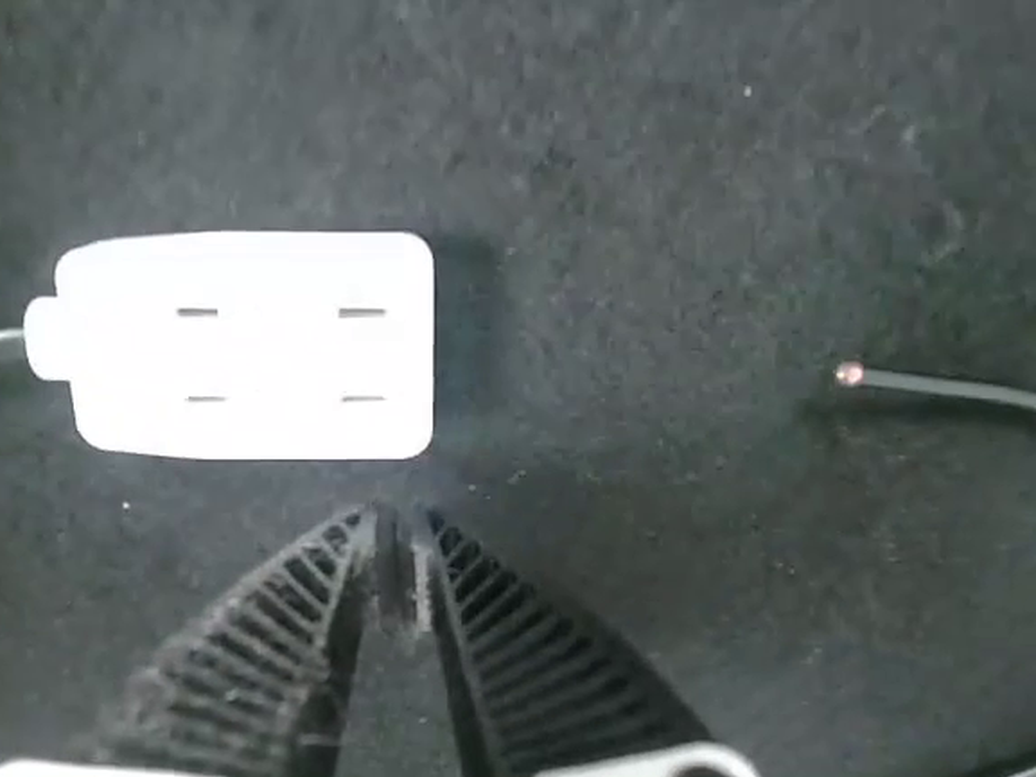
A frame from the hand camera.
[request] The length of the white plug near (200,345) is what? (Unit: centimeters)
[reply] 5.7 centimeters.
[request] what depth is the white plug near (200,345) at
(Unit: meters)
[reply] 0.112 meters.
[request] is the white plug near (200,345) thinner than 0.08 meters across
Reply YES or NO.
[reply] YES.
